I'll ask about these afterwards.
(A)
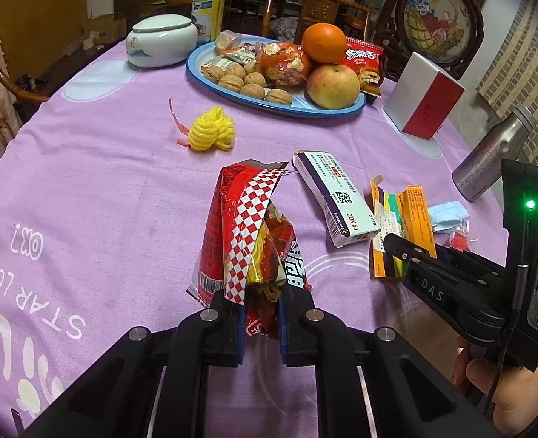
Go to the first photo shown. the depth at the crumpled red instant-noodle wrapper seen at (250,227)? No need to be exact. 3 inches, roughly.
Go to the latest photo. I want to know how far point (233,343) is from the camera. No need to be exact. 3 inches, roughly.
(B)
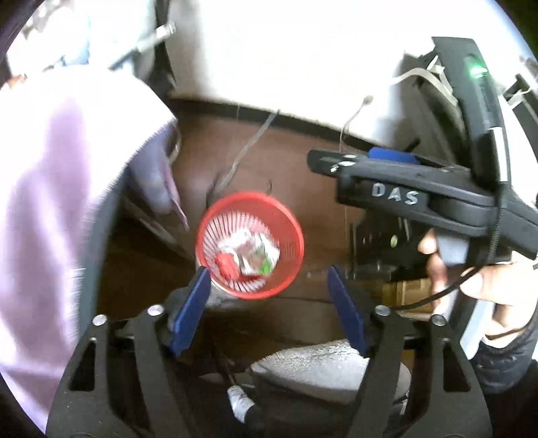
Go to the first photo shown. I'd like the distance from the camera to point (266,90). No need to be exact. I'd estimate 12 inches.
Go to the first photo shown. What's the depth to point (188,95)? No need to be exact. Around 11 inches.
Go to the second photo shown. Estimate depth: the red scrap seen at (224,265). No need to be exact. The depth is 18 inches.
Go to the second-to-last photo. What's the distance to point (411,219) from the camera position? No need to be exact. It's roughly 8 inches from the lens.
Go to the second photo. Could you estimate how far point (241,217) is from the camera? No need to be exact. It's roughly 19 inches from the lens.
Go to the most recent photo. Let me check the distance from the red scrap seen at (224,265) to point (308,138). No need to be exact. About 35 inches.
